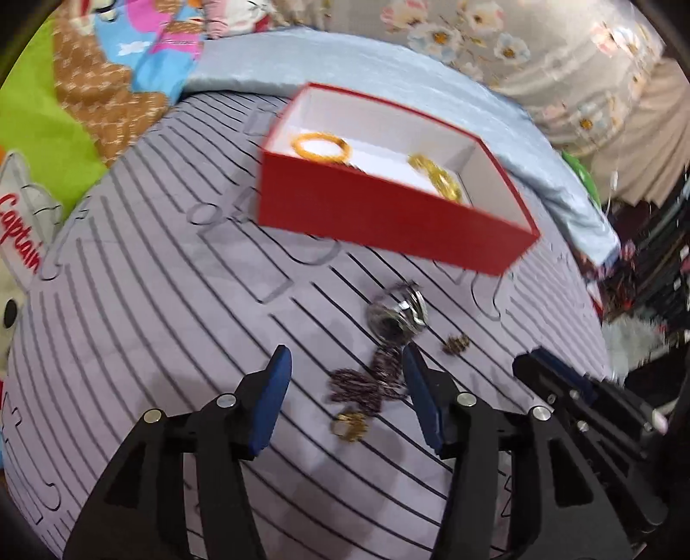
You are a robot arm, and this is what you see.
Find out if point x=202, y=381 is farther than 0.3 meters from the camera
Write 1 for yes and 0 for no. 0
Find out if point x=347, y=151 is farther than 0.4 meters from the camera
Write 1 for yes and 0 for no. 0
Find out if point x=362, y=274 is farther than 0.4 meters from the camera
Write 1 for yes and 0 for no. 0
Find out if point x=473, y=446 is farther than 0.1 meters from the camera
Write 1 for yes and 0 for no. 0
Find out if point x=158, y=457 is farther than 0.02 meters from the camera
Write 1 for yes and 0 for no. 1
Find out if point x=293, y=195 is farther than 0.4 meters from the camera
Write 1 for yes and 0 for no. 0
